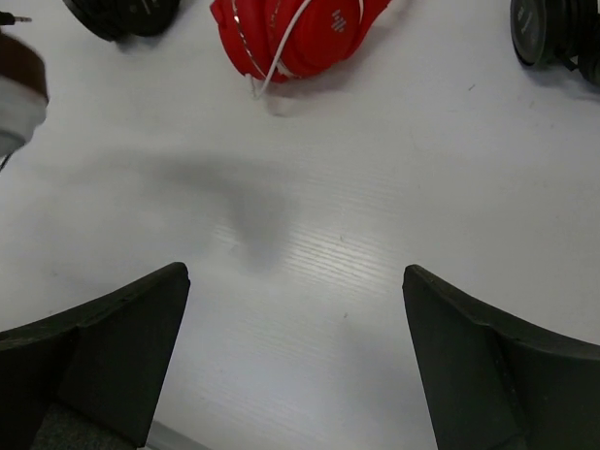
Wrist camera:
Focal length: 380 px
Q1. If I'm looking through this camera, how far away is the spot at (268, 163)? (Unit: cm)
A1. Around 34.6 cm.

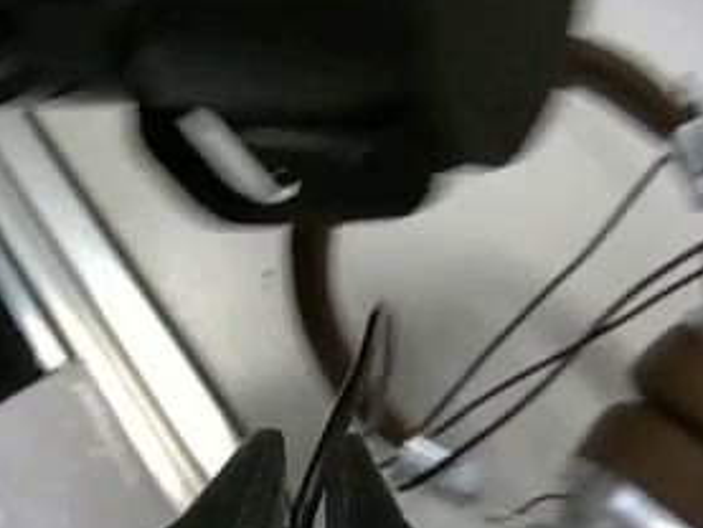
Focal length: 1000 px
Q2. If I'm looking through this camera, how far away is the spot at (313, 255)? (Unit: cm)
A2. Around 31.7 cm.

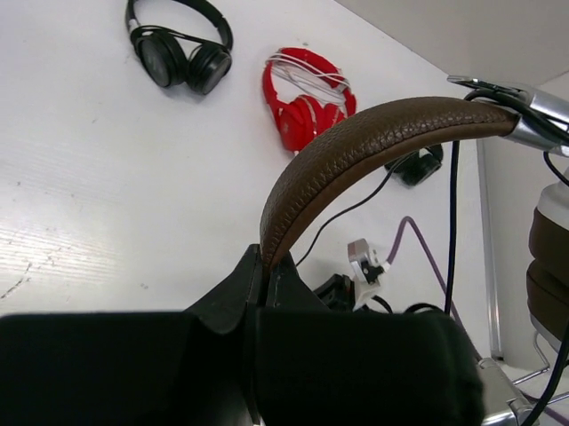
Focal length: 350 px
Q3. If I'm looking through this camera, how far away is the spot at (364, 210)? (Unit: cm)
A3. Around 62.3 cm.

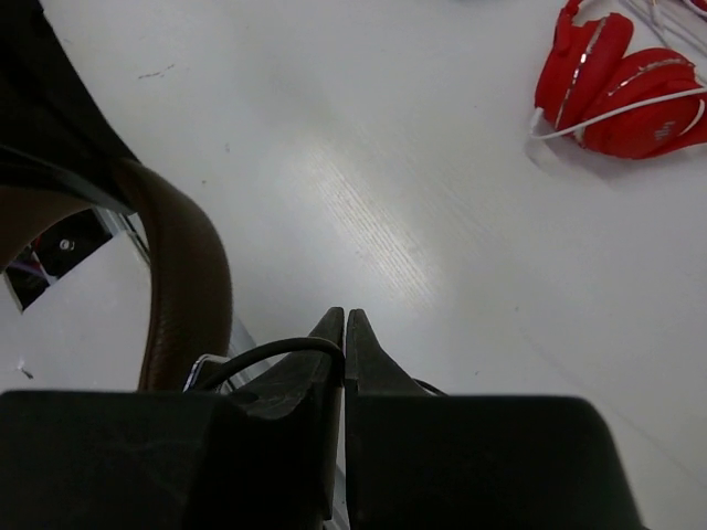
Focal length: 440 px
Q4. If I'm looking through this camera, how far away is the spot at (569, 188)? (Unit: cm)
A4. Around 37.0 cm.

